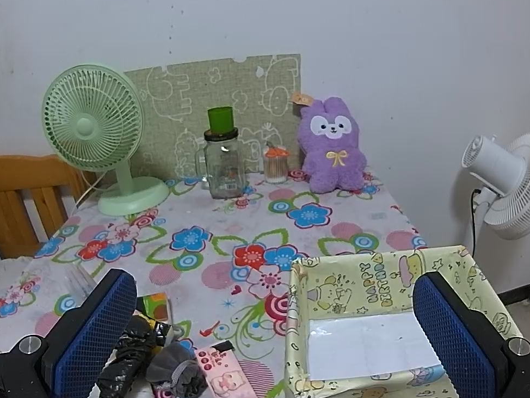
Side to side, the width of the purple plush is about twelve centimetres.
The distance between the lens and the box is thirty-four centimetres.
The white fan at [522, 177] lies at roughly sixty-four centimetres from the camera.
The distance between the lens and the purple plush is sixty-eight centimetres.
